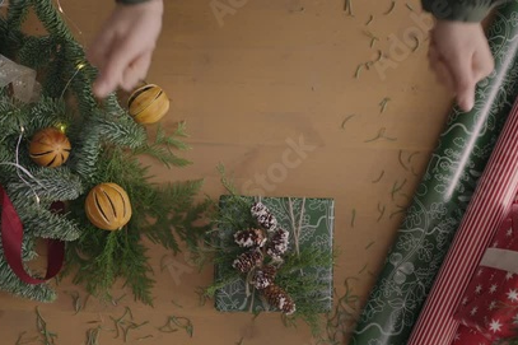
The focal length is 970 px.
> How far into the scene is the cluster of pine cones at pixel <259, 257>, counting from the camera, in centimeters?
121.8 centimeters
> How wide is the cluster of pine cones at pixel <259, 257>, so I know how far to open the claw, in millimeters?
69 millimeters
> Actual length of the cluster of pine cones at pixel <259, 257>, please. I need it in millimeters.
140 millimeters
